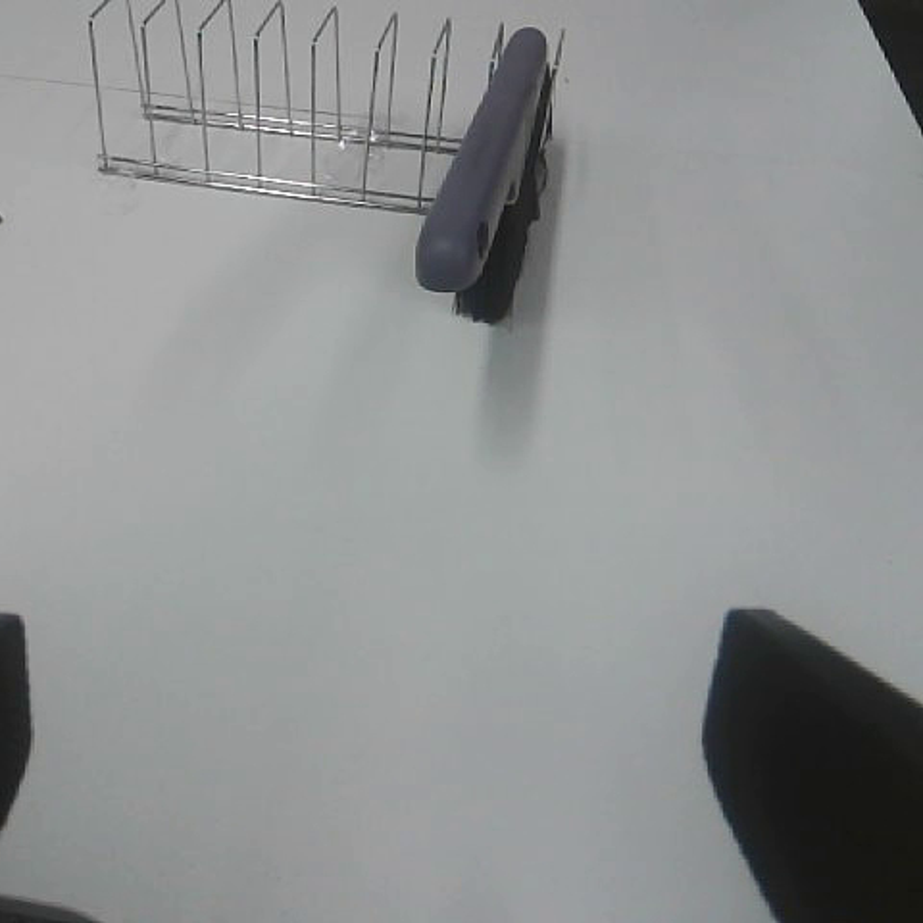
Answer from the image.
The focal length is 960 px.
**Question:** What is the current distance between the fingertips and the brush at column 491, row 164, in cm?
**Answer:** Around 37.7 cm.

